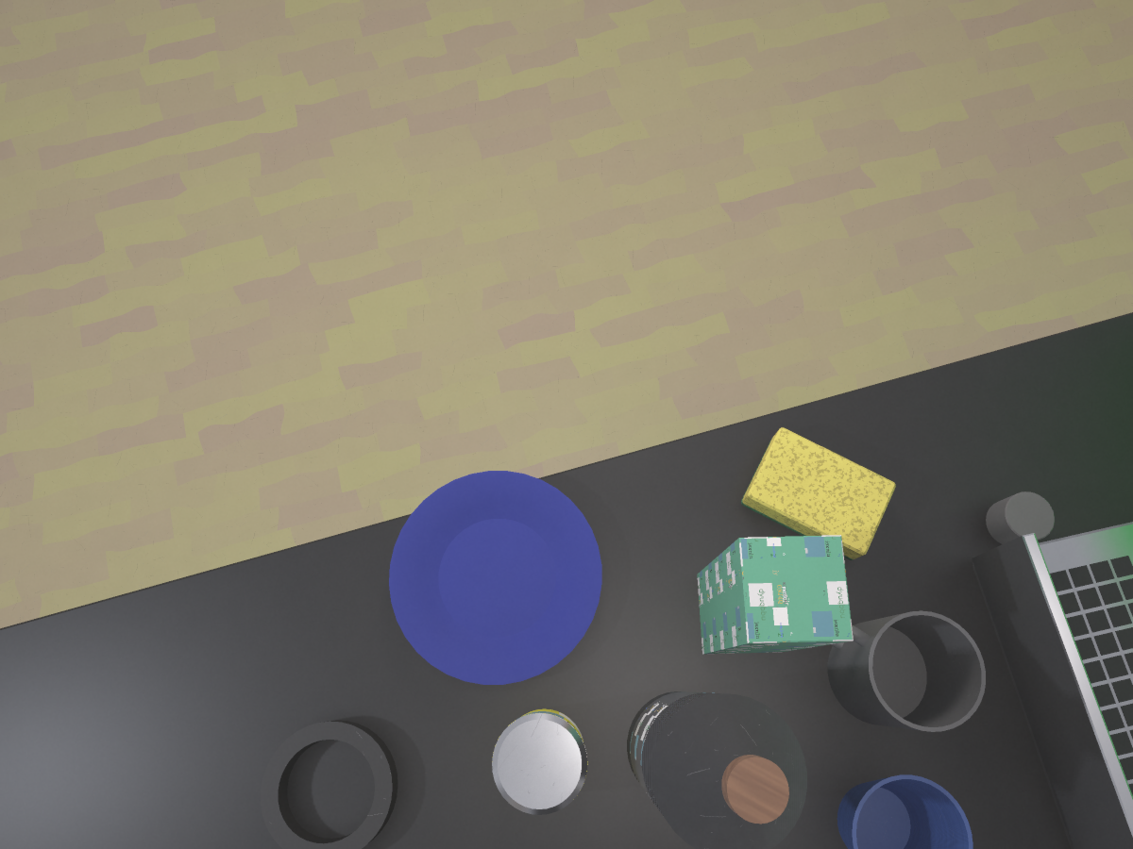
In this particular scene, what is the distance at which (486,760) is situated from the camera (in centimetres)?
72.4

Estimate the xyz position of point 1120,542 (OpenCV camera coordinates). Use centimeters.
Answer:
(47.5, 10.2, 76.0)

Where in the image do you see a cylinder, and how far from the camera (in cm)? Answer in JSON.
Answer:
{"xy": [1020, 517], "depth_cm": 74.1}

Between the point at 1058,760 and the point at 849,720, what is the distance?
0.15 meters

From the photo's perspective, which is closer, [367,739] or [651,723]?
[651,723]

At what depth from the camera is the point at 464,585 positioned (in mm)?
760

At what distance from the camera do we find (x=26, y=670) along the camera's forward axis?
0.74 meters

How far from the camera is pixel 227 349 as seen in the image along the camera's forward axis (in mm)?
1804

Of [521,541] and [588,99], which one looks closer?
[521,541]

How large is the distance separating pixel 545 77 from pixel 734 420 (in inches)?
34.96

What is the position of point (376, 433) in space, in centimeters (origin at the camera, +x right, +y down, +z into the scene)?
(-37.6, 1.8, 175.3)

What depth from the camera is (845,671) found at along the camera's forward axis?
69.4 cm

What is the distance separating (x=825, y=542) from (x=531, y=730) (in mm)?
239

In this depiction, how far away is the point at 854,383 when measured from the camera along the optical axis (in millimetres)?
1779

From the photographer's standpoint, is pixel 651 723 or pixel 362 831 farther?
pixel 362 831

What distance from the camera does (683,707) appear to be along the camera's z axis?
51.8 cm

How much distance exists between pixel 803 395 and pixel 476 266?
0.72 meters

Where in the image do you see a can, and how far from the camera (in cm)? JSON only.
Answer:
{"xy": [540, 762], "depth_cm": 60.9}

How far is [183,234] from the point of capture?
6.163 feet
